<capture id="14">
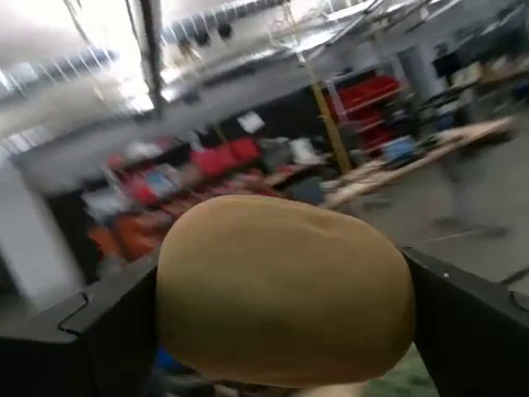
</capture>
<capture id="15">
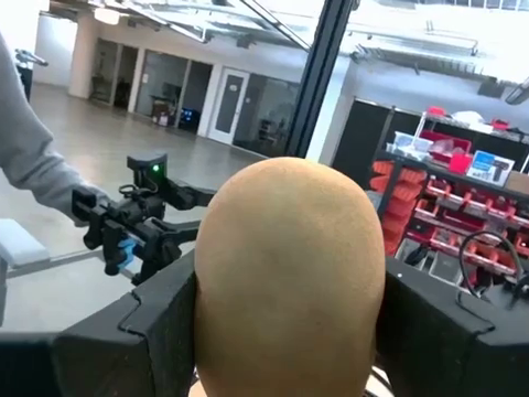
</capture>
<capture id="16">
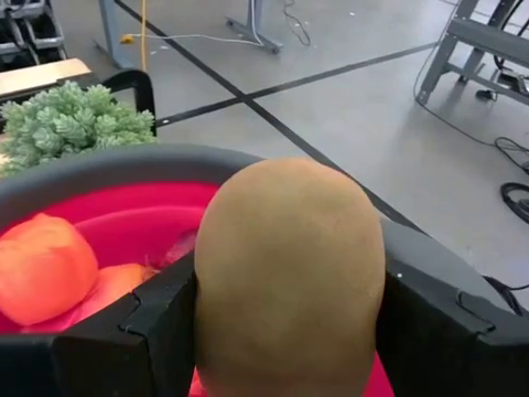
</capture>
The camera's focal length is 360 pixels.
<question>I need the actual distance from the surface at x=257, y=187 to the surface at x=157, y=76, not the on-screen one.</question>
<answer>Approximately 2.53 m.</answer>
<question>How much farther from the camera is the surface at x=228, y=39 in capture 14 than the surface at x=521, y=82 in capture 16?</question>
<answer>2.05 m.</answer>
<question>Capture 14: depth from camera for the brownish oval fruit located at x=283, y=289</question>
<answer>Approximately 0.08 m.</answer>
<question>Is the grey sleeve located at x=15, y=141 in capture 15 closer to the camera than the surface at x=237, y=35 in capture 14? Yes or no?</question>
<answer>Yes.</answer>
